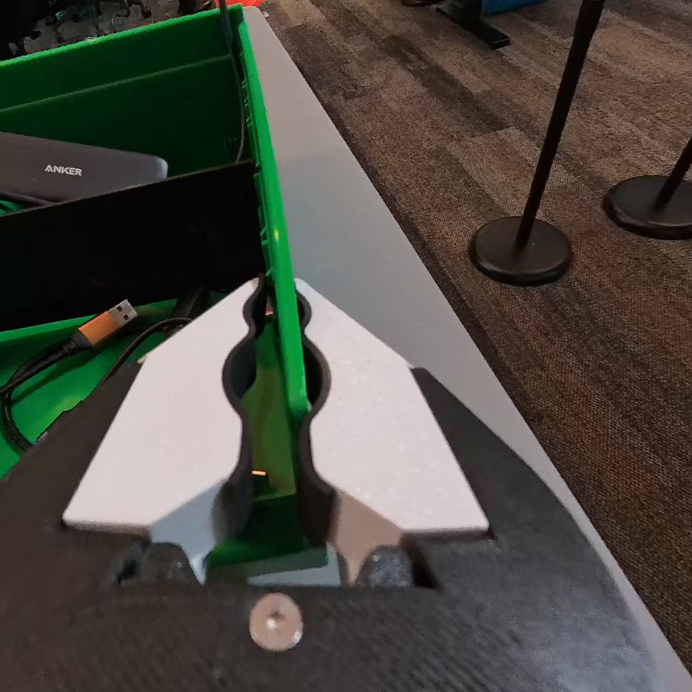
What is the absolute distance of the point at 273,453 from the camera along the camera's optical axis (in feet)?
0.615

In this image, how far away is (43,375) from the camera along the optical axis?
21.7 centimetres

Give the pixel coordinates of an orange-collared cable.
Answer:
(101, 325)

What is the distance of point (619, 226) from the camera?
128.9 cm

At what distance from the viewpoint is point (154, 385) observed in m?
0.084

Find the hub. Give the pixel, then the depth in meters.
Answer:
[56,164], 0.224 meters

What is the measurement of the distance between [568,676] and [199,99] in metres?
0.328

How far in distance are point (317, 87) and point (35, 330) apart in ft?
6.692

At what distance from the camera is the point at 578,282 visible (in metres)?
1.184

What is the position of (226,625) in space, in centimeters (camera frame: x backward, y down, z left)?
(-5.0, 3.1, 1.4)

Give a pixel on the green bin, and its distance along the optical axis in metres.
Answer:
(268, 159), 0.150 metres

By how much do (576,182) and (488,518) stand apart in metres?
1.567

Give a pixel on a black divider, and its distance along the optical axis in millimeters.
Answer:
(73, 244), 191 millimeters

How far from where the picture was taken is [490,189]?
1.409 meters

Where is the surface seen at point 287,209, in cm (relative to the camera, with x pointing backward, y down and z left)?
(-29.1, -9.5, 4.3)

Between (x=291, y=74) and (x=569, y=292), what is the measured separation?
0.966m

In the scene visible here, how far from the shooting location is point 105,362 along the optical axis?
0.219 metres

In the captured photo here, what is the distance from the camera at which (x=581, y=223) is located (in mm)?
1302
